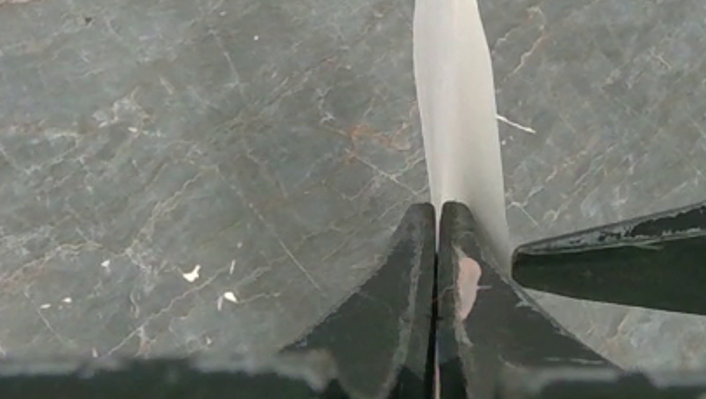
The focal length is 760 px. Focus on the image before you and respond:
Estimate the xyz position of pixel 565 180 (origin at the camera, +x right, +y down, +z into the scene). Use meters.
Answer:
(0.155, -0.014, 0.537)

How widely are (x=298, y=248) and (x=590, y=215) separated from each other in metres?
0.21

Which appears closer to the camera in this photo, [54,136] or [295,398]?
[295,398]

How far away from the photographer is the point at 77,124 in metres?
0.45

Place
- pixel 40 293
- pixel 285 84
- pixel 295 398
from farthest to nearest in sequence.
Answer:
pixel 285 84
pixel 40 293
pixel 295 398

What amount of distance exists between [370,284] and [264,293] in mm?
363

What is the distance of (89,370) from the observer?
36 millimetres

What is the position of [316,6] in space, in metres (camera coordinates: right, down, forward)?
(-0.024, -0.132, 0.510)

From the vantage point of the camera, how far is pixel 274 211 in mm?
473

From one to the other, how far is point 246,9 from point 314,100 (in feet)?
0.24

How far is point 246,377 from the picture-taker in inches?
1.39

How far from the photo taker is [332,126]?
0.49 meters

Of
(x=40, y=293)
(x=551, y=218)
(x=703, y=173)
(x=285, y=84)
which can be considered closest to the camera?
(x=40, y=293)

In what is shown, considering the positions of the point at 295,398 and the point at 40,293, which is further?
the point at 40,293

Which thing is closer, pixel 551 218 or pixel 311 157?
pixel 311 157

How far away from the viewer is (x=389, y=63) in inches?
20.34

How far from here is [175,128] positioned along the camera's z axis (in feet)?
1.53

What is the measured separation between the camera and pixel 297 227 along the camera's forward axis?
475 mm

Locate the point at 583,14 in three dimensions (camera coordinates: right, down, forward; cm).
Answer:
(18.4, -14.7, 57.5)

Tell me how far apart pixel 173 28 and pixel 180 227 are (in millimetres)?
125

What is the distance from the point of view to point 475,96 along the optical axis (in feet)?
0.47

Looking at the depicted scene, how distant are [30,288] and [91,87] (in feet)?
0.38

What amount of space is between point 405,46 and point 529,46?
101 millimetres
